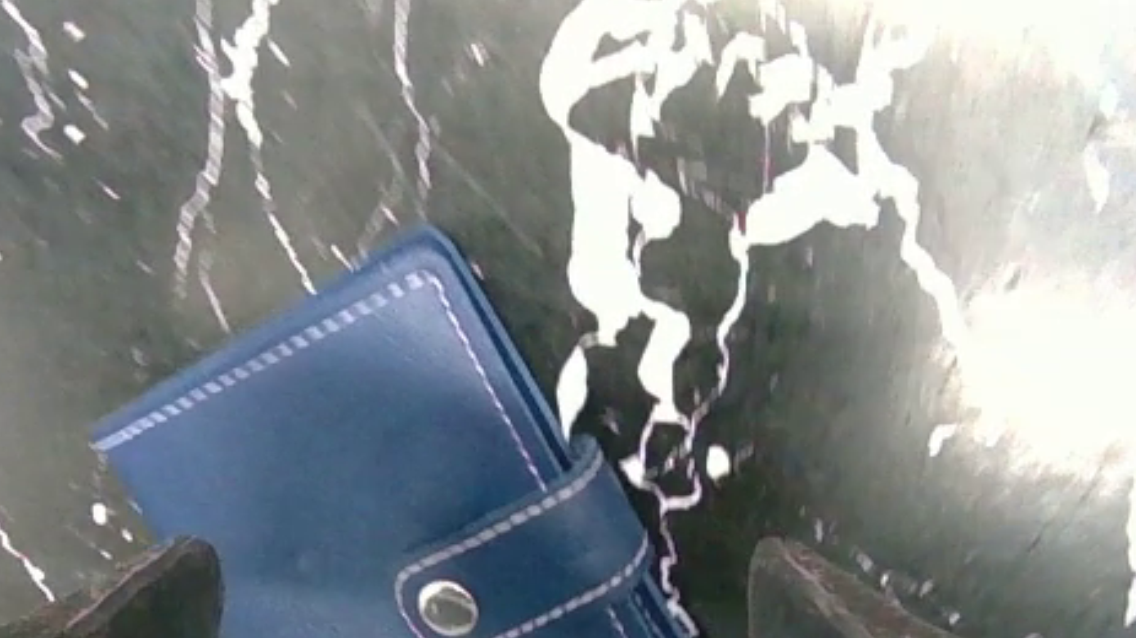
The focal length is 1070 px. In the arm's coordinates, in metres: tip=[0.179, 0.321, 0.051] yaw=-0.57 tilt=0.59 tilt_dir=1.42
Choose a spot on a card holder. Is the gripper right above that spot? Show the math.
Card holder: at (435, 587)
Spot straight below the gripper: (512, 510)
Error right in the image ≈ -0.012 m
Error up in the image ≈ -0.014 m
Image right, in the arm's axes = (cos(yaw), sin(yaw)) = (cos(-0.57), sin(-0.57)) = (0.842, -0.540)
Image up, in the arm's axes = (-sin(yaw), cos(yaw)) = (0.540, 0.842)
Move = error right * image right + error up * image up = -0.012 * (0.842, -0.540) + (-0.014) * (0.540, 0.842) = (-0.018, -0.005) m
Goal = tip + move = (0.179, 0.321) + (-0.018, -0.005) = (0.161, 0.316) m
Distance to move = sqrt((-0.018)^2 + (-0.005)^2) = 0.019 m
Lined up (within 0.02 m)? 0.019 < 0.02, so yes
